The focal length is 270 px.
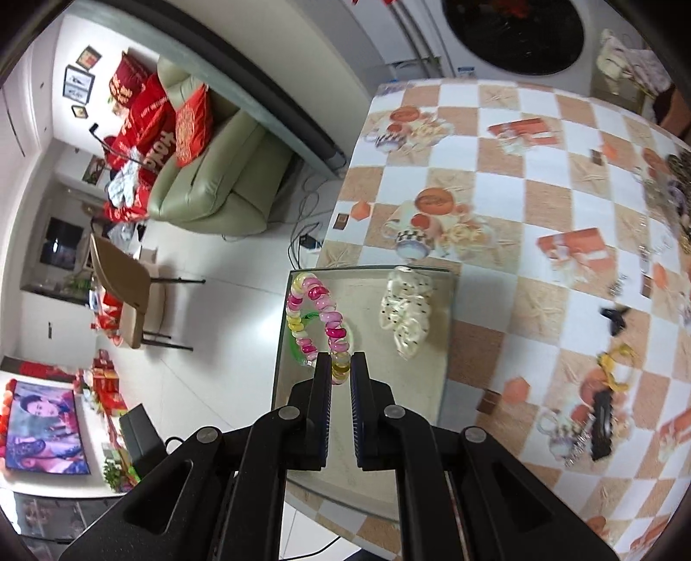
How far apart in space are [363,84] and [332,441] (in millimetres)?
936

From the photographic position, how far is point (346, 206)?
37.3cm

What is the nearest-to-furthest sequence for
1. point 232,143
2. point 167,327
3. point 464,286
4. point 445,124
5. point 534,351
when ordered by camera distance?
point 534,351
point 464,286
point 445,124
point 232,143
point 167,327

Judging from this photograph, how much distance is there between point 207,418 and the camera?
51.85 inches

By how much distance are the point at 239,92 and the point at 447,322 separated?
0.888 m

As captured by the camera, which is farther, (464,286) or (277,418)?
(464,286)

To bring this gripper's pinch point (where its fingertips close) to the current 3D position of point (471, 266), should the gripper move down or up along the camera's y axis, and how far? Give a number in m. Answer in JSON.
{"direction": "up", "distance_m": 0.068}

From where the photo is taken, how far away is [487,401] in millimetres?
232

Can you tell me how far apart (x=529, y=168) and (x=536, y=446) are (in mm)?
326

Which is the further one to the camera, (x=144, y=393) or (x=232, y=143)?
(x=144, y=393)

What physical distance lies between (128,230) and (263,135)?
12.154 ft

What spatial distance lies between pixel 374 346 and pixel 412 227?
15.4 centimetres

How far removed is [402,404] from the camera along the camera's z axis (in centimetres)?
27.6

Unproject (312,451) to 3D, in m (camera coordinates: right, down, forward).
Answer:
(-0.007, 0.043, 0.064)

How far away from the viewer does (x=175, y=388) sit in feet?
5.130

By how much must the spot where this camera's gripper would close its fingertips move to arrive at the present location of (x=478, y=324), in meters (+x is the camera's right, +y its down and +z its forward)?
(0.148, -0.005, 0.126)

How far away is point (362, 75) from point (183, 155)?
979 mm

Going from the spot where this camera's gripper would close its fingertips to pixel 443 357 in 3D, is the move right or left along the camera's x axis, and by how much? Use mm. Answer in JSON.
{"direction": "right", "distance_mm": 110}

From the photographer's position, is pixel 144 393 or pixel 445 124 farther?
pixel 144 393

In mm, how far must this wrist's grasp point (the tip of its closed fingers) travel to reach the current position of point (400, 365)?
177

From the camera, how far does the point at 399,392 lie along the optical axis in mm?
280

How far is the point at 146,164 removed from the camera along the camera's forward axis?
4.112 ft

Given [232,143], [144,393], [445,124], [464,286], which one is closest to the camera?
[464,286]

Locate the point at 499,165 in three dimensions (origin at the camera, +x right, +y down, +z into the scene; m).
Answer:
(0.204, -0.166, 0.265)

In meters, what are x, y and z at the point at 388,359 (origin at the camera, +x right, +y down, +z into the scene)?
(0.056, 0.074, 0.296)

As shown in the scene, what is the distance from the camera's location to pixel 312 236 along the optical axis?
41.70 inches

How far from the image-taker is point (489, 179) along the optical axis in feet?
0.889
